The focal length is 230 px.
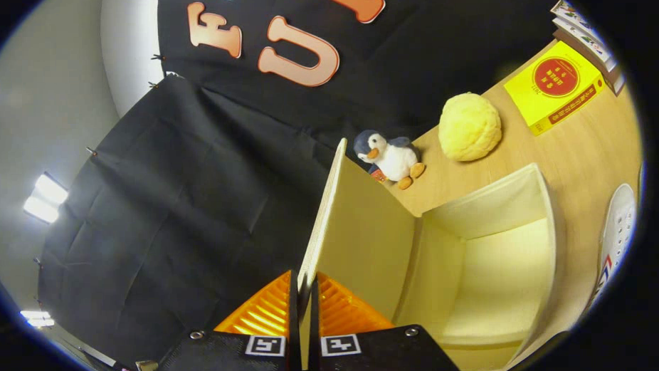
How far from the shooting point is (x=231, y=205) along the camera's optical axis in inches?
35.91

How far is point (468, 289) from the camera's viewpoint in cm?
30.5

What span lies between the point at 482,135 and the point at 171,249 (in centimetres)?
105.2

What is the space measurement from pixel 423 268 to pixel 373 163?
0.481m

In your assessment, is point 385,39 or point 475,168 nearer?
point 475,168

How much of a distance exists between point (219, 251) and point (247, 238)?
13.2cm

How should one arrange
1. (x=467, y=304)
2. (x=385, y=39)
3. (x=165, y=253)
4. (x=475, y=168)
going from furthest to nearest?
(x=165, y=253)
(x=385, y=39)
(x=475, y=168)
(x=467, y=304)

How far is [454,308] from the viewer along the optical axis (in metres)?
0.303

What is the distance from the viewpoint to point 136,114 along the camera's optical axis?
0.815 metres

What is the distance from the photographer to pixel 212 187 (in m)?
0.898

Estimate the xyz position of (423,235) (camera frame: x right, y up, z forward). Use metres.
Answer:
(0.134, -0.080, 0.304)

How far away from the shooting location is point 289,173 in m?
1.120

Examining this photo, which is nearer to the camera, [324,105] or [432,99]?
[432,99]

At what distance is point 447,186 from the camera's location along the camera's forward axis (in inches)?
20.72

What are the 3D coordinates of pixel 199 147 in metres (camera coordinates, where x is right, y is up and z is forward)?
(-0.587, 0.196, 0.933)

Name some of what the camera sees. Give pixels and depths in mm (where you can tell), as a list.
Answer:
- round yellow plush ball (470, 125): 402 mm
- yellow book (555, 93)
- small plush penguin (391, 157): 647 mm
- white shoe (615, 232)
- storage box (540, 196)
- table (581, 139)

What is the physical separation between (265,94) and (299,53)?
0.338 m

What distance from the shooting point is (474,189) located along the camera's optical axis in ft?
1.450
